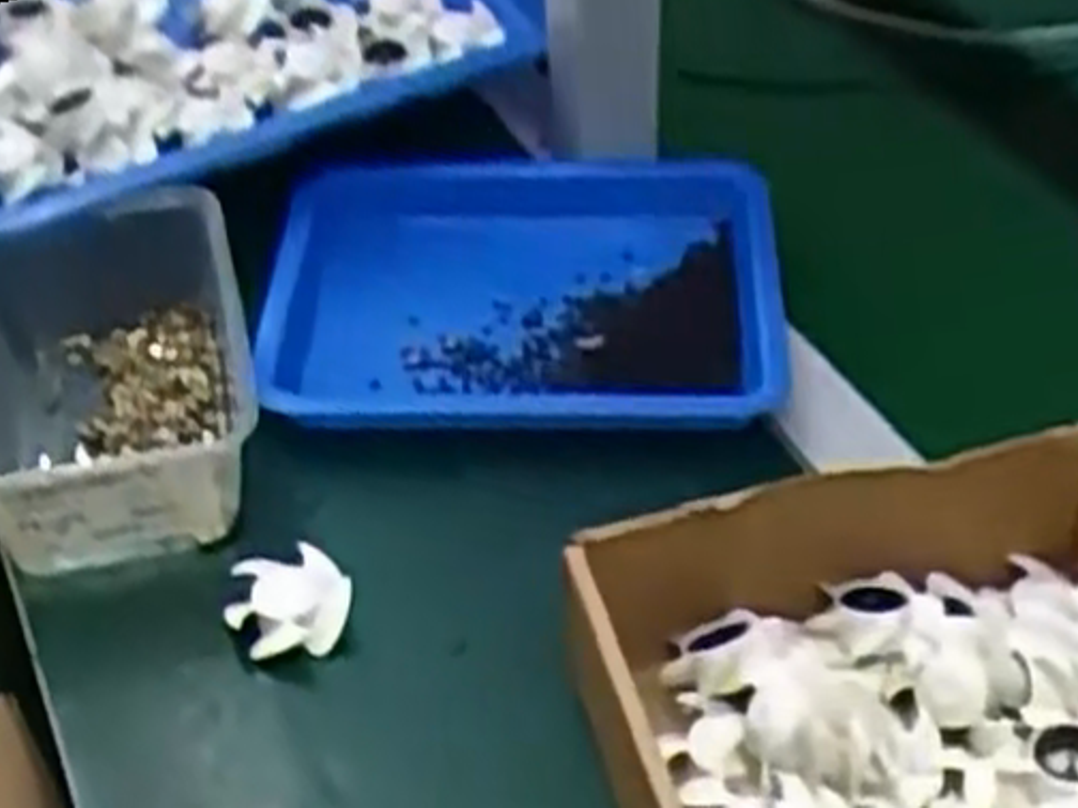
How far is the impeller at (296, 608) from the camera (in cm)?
57.1
